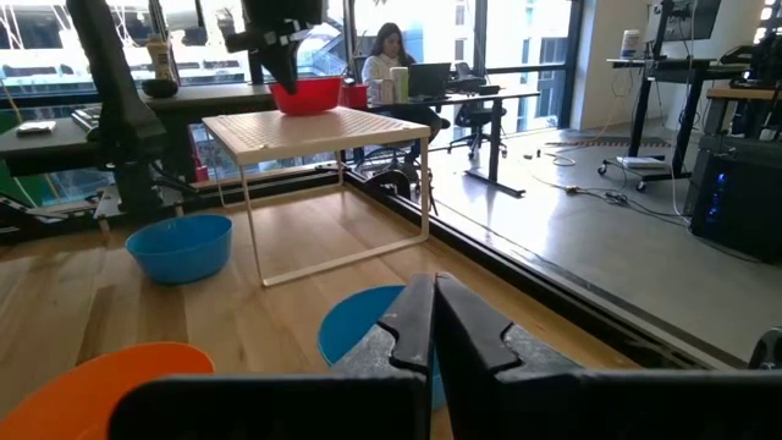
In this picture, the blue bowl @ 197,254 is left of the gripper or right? I'm going with left.
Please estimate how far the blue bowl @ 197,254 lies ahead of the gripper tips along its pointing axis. Close to 309 millimeters.
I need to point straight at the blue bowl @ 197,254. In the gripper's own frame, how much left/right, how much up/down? Shift 235 millimeters to the left and 133 millimeters down.
